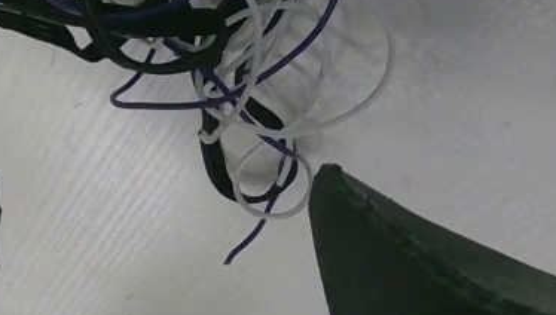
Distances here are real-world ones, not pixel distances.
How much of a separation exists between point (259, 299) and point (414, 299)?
6.25 inches

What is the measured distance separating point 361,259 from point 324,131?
89 millimetres

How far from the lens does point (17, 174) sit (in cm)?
24.0

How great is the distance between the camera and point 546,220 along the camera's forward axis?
0.206 metres

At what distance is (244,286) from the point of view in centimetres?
24.7

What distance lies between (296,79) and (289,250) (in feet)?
0.220

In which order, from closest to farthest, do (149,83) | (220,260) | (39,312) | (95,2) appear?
1. (95,2)
2. (149,83)
3. (220,260)
4. (39,312)

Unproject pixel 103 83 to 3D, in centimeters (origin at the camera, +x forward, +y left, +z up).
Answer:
(20.9, 5.9, 2.5)

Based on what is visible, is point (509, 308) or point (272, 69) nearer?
point (509, 308)

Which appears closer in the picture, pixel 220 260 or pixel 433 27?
pixel 433 27

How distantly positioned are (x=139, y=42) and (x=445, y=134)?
9.5 cm

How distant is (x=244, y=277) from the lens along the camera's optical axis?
24.4 centimetres

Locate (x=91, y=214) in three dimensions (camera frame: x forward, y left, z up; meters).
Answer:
(0.243, 0.072, -0.022)

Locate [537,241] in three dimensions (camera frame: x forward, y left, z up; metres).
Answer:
(0.211, -0.076, -0.024)

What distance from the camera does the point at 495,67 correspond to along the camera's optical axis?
0.600 ft

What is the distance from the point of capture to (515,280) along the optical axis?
3.53 inches

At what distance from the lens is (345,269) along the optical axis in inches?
5.05

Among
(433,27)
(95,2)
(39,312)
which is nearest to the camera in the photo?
(95,2)

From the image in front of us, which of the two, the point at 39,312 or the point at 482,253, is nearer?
the point at 482,253

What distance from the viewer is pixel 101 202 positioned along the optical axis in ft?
0.783

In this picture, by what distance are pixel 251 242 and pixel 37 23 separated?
0.355 ft

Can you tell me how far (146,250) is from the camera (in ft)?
0.812

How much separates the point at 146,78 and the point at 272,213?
6.3cm
